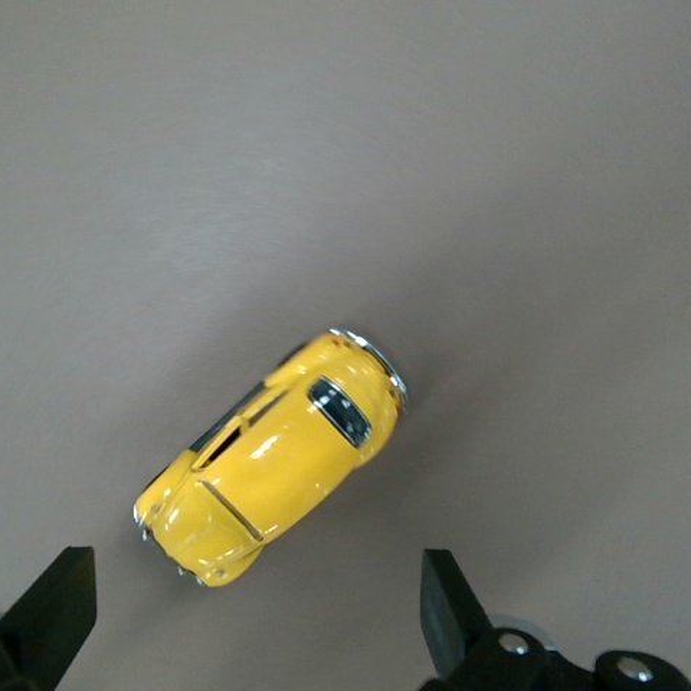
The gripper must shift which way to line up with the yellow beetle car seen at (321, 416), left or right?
right

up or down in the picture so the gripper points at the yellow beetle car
up

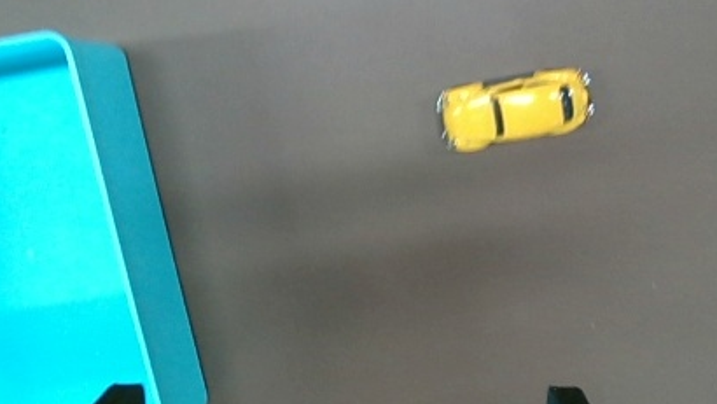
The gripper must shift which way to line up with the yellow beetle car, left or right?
right

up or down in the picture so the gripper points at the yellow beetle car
up

